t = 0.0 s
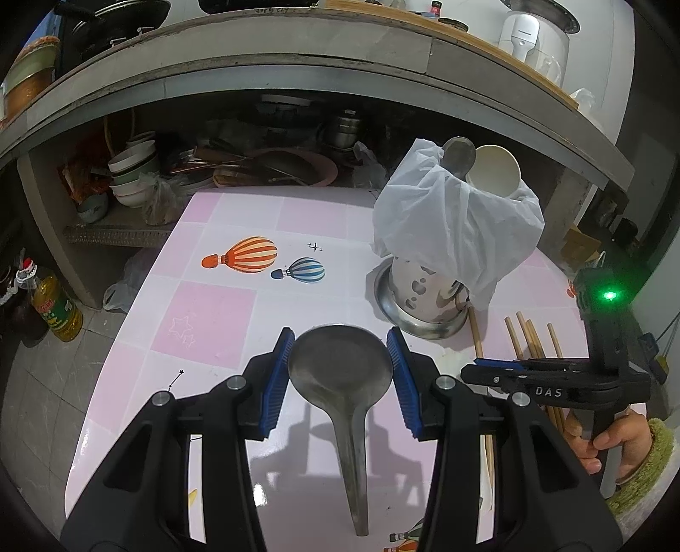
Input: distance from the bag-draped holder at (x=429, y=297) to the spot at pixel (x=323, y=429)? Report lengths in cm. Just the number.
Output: 15.4
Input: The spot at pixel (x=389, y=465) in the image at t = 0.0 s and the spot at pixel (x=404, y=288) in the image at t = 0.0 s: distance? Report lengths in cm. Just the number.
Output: 16.8
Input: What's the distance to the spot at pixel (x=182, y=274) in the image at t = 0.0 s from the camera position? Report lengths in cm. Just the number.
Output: 27.3
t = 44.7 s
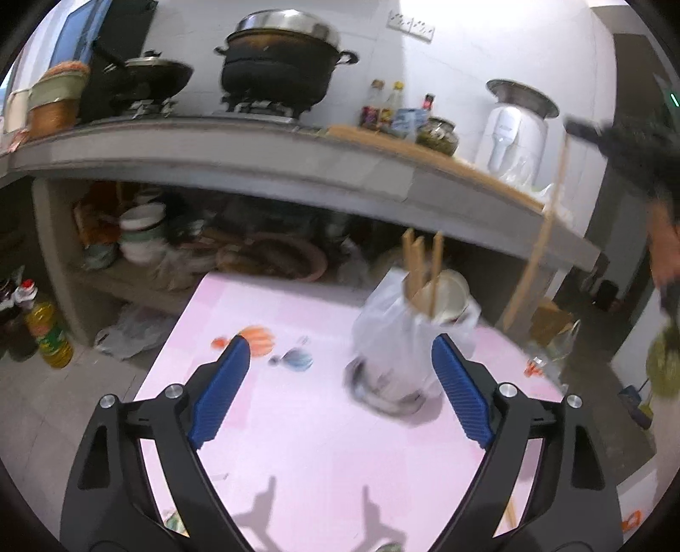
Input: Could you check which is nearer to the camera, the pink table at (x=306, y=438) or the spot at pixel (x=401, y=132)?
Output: pink table at (x=306, y=438)
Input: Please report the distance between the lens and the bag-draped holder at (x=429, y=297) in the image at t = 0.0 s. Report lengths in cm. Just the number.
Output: 23.9
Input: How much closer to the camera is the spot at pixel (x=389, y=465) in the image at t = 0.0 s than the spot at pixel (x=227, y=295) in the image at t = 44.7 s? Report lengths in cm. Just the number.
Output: 26.8
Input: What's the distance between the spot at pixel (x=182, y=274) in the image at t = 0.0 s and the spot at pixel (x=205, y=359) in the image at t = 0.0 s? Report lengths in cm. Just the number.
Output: 12.2
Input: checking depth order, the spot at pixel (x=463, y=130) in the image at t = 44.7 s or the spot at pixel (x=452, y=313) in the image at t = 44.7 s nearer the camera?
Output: spot at pixel (x=452, y=313) in the image at t = 44.7 s
